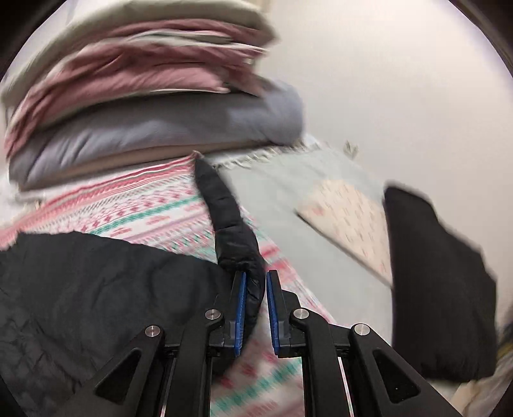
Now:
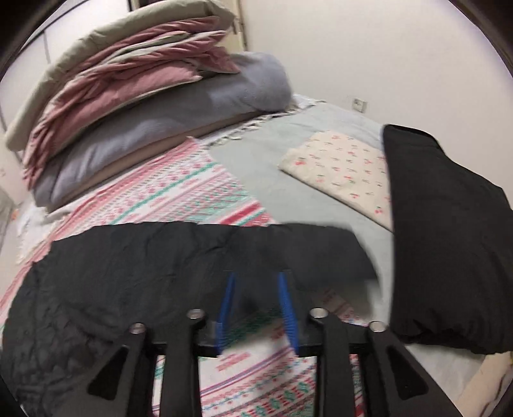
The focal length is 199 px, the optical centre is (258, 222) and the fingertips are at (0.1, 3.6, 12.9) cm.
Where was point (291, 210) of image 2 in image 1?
[310, 261]
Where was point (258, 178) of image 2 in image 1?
[275, 219]
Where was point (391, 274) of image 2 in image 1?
[390, 323]
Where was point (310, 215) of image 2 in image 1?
[326, 268]
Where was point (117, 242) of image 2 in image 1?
[103, 258]
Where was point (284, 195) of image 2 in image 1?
[302, 244]
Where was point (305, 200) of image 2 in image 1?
[321, 252]
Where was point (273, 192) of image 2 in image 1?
[291, 239]
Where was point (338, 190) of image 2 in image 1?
[350, 245]
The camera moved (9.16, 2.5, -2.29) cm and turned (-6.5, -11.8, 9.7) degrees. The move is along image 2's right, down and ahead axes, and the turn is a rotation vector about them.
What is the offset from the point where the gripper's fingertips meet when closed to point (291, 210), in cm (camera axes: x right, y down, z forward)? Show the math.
Match in image 1: (310, 261)
Lens distortion: small
Without the rotation = (310, 261) rotated by (6.5, 11.8, -9.7) degrees = (360, 227)
Shift in x = 360 − 291 = 69 px
Pixels from centre = 360 − 258 = 102 px
Depth = (focal length × move right − pixels from centre × move ahead) / shift = (199 × 9.16 − 102 × (-2.29)) / 69 = (1822.84 − (-233.58)) / 69 = 2056.42 / 69 = 29.8 cm
Right of the camera = (x − centre x) × depth / focal length = (291 − 258) × 29.8 / 199 = 4.9 cm
Down from the camera = (y − centre y) × depth / focal length = (210 − 222) × 29.8 / 199 = -1.8 cm
From the fingertips = (right, down, depth) − fingertips = (4.9, -1.8, 29.8) − (0.1, 3.6, 12.9) = (4.8, -5.4, 16.9) cm
Between the fingers? no
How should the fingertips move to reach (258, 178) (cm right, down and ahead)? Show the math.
Match in image 1: (275, 219)
Lens distortion: small
Without the rotation = (275, 219) rotated by (6.5, 11.8, -9.7) degrees = (315, 189)
Shift in x = 315 − 258 = 57 px
Pixels from centre = 315 − 258 = 57 px
Depth = (focal length × move right − pixels from centre × move ahead) / shift = (199 × 9.16 − 57 × (-2.29)) / 57 = (1822.84 − (-130.53)) / 57 = 1953.37 / 57 = 34.3 cm
Right of the camera ≈ 0.1 cm
Down from the camera ≈ -7.7 cm
From the fingertips = (right, down, depth) − fingertips = (0.1, -7.7, 34.3) − (0.1, 3.6, 12.9) = (0.0, -11.3, 21.4) cm
Between the fingers? no
